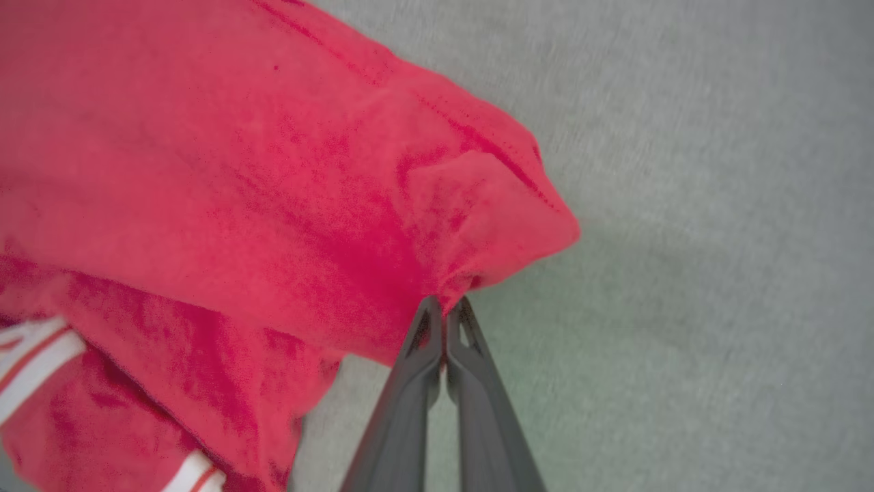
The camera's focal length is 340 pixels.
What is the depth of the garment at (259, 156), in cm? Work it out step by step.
True span ≈ 19.3 cm
Edges: (89, 377), (357, 32)
Span in the image = √((357 − 89)² + (377 − 32)²) = 437 px
Depth = focal length × true span / span in the image = 340 × 19.3 / 437 = 15.0 cm
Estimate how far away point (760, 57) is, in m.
0.169
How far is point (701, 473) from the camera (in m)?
0.154
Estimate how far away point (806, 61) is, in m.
0.170
